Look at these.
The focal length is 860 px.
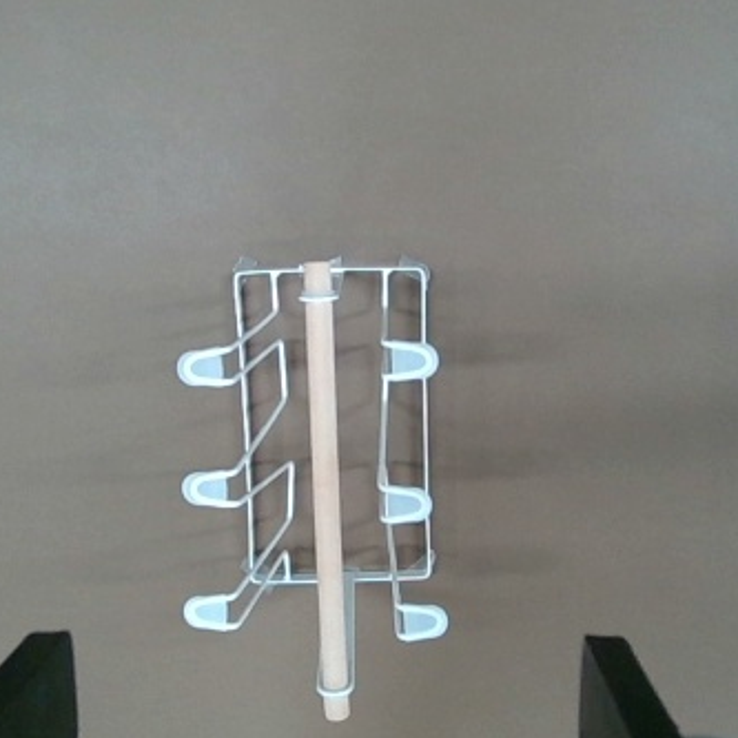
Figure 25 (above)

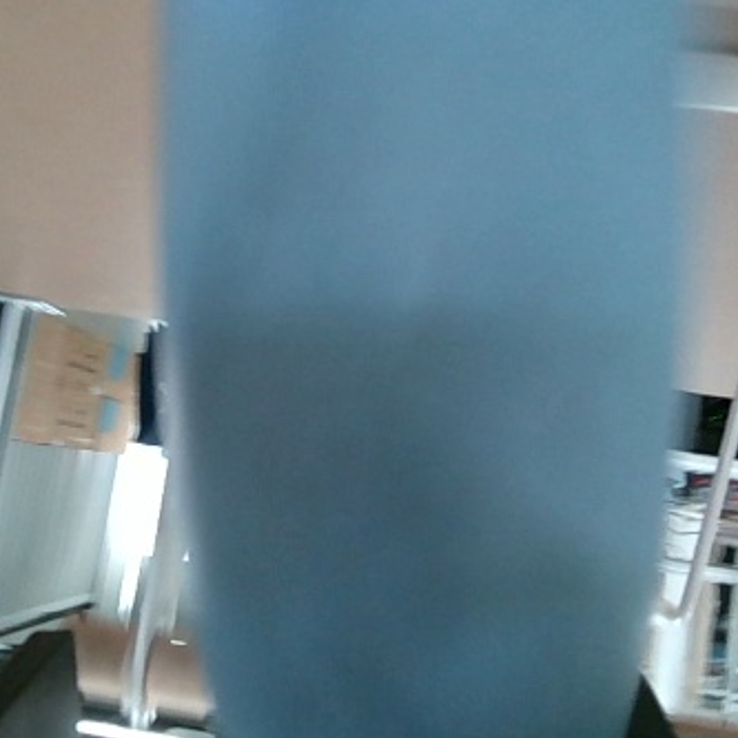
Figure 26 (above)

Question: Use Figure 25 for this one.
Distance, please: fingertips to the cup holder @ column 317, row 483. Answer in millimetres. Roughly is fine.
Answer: 285 millimetres.

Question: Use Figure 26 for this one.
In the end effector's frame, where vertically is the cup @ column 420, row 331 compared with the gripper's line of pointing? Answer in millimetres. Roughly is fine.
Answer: Up by 71 millimetres.

